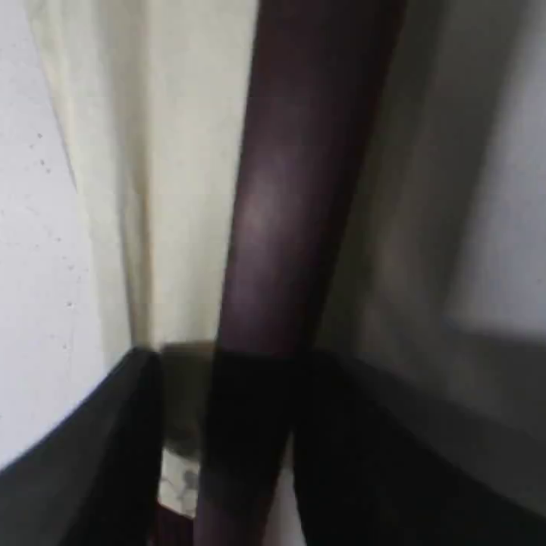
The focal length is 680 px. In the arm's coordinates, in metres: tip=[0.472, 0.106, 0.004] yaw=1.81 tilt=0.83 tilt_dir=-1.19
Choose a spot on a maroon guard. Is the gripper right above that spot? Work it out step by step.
Maroon guard: pixel (299, 189)
Where the gripper would land: (279, 373)
Error right in the image ≈ 0.019 m
Error up in the image ≈ 0.048 m
Image right, in the arm's axes = (cos(yaw), sin(yaw)) = (cos(1.81), sin(1.81)) = (-0.237, 0.972)
Image up, in the arm's axes = (-sin(yaw), cos(yaw)) = (-0.972, -0.237)
Move = error right × image right + error up × image up = 0.019 × (-0.237, 0.972) + 0.048 × (-0.972, -0.237) = (-0.051, 0.007) m
Goal = tip + move = (0.472, 0.106) + (-0.051, 0.007) = (0.421, 0.113) m
Length of the move = √((-0.051)² + 0.007²) = 0.051 m
Lined up (within 0.02 m)? 0.051 ≥ 0.02, so no
